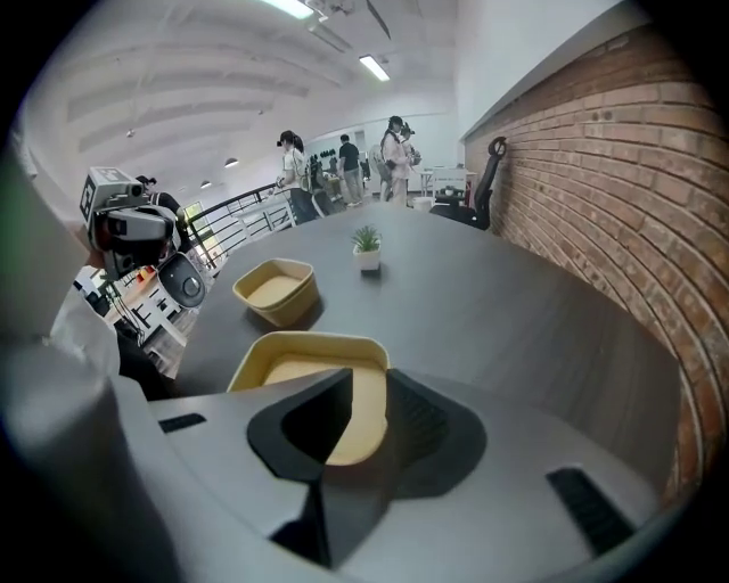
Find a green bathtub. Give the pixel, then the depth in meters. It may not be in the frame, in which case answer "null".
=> null
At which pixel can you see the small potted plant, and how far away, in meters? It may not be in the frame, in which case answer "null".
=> (366,246), 0.33 m
